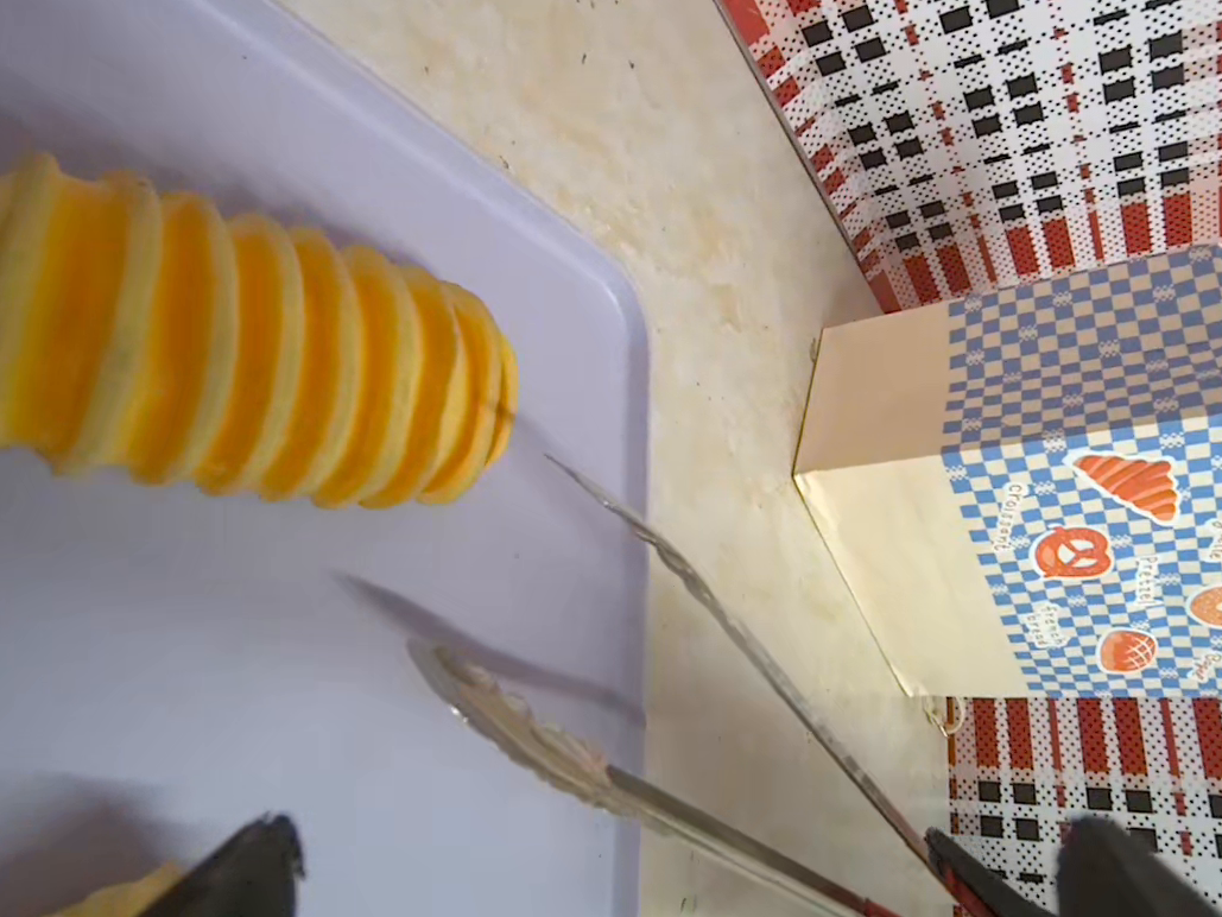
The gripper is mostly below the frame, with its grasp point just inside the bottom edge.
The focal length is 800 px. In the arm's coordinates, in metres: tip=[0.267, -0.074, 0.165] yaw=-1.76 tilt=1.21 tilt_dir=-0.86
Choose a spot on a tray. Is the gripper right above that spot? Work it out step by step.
Tray: at (14, 677)
Going straight down, the gripper lands at: (41, 814)
Gap right in the image ≈ -0.011 m
Gap up in the image ≈ 0.025 m
Image right, in the arm's axes = (cos(yaw), sin(yaw)) = (cos(-1.76), sin(-1.76)) = (-0.188, -0.982)
Image up, in the arm's axes = (-sin(yaw), cos(yaw)) = (0.982, -0.188)
Move = gap right × image right + gap up × image up = -0.011 × (-0.188, -0.982) + 0.025 × (0.982, -0.188) = (0.027, 0.006) m
Goal = tip + move = (0.267, -0.074) + (0.027, 0.006) = (0.294, -0.068) m
Distance to move = √(0.027² + 0.006²) = 0.028 m
Lined up (within 0.02 m)? 0.028 ≥ 0.02, so no
